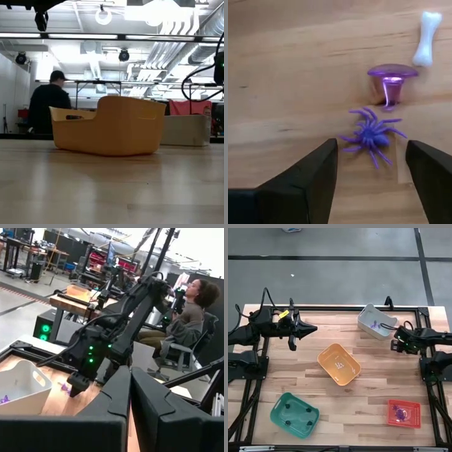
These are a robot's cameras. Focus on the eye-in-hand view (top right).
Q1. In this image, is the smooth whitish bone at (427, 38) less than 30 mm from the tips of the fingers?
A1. no

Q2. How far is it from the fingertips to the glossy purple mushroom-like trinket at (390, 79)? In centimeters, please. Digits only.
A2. 4

